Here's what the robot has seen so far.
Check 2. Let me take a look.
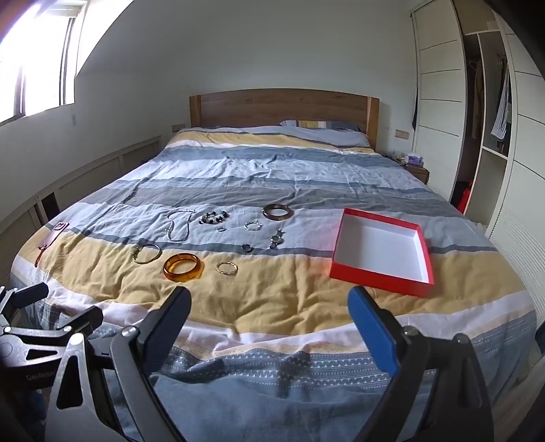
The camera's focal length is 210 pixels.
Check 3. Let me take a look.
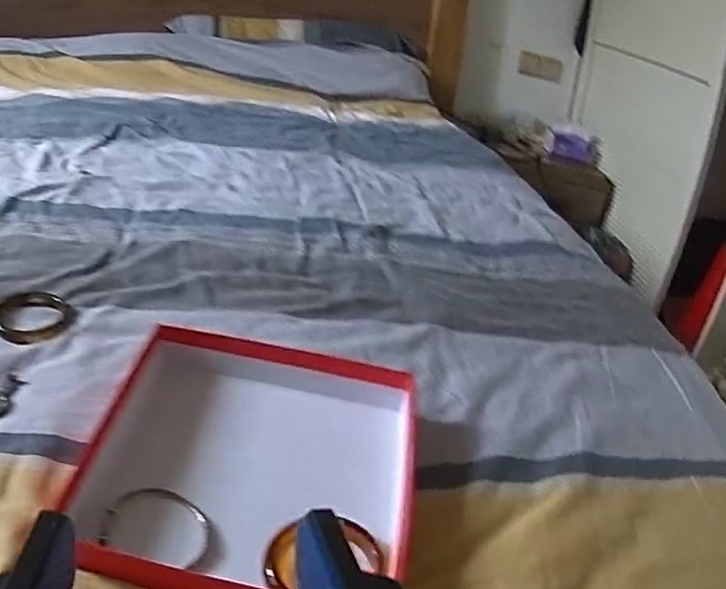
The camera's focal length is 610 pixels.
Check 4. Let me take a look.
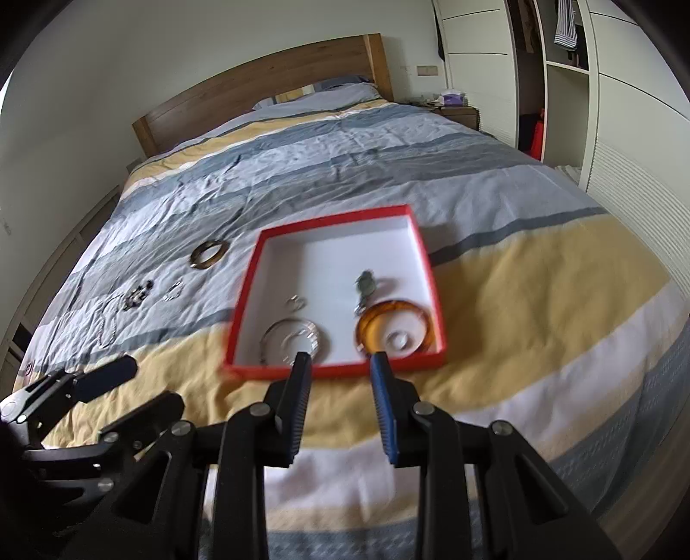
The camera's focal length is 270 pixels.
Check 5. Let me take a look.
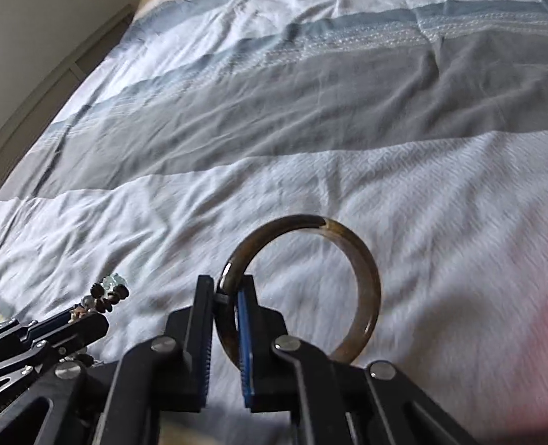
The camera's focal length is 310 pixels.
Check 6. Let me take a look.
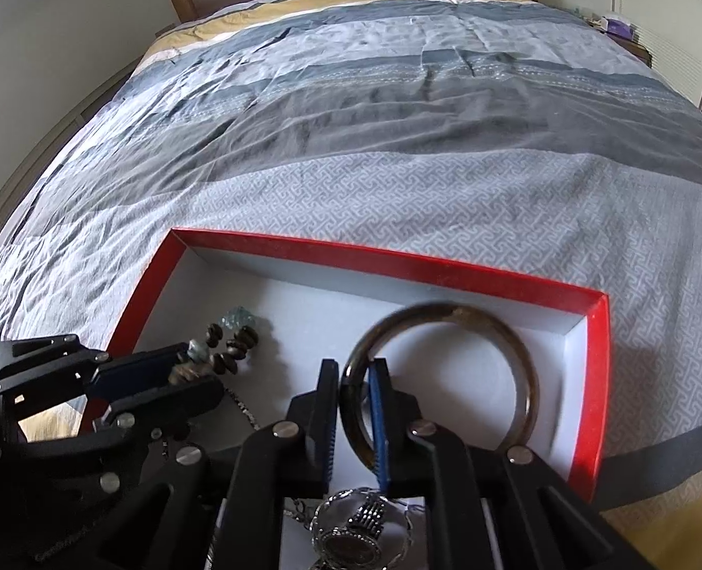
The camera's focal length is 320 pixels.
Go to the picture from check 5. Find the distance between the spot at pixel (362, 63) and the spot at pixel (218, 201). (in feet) 0.6ft
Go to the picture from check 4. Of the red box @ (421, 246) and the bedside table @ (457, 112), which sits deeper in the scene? the bedside table
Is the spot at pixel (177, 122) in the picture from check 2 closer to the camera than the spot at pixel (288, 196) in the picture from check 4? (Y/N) N
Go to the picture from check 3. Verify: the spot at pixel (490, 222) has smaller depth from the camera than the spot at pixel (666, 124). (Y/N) Y
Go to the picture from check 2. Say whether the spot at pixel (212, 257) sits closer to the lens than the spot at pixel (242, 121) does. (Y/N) Y
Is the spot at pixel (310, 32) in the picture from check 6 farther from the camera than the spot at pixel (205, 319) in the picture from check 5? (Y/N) Y
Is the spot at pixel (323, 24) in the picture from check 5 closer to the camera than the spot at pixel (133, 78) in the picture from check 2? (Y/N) Y
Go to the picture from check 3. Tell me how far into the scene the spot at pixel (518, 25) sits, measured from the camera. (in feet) 6.4ft
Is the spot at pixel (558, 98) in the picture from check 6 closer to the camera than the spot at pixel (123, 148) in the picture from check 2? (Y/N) Y
